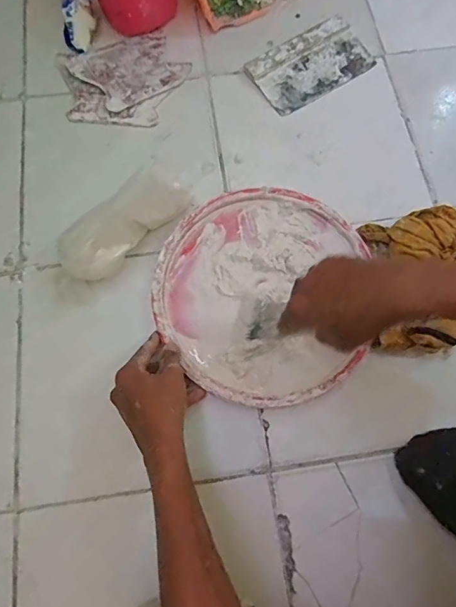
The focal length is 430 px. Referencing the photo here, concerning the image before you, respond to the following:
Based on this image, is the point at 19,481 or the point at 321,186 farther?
the point at 321,186

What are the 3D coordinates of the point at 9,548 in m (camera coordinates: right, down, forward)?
(-0.247, 0.276, 0.509)

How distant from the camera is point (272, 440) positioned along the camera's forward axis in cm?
53.5

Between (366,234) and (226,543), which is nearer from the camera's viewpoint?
(226,543)

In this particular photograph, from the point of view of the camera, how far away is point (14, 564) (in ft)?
1.663

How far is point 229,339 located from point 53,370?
22.7 cm

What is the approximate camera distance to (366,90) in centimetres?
65.4

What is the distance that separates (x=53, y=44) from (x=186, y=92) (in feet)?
0.799

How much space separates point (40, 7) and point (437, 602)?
101.4cm

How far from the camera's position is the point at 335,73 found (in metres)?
0.669

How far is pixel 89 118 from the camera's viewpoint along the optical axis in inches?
25.45

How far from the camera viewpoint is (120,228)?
53.0cm

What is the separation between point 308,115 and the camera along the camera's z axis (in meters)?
0.639

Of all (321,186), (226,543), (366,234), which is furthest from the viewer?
(321,186)

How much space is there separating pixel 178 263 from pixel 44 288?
0.185 metres

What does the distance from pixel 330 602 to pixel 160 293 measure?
0.395 metres

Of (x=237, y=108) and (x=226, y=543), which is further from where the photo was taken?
(x=237, y=108)

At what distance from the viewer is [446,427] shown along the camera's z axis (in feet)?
1.744

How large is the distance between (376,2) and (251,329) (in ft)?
2.126

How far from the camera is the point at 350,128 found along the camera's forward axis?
635 millimetres

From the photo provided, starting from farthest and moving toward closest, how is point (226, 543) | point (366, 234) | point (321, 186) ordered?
point (321, 186) → point (366, 234) → point (226, 543)

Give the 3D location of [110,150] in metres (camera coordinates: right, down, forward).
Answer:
(-0.181, -0.238, 0.639)

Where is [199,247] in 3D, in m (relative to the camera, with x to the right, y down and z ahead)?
(-0.040, -0.079, 0.588)
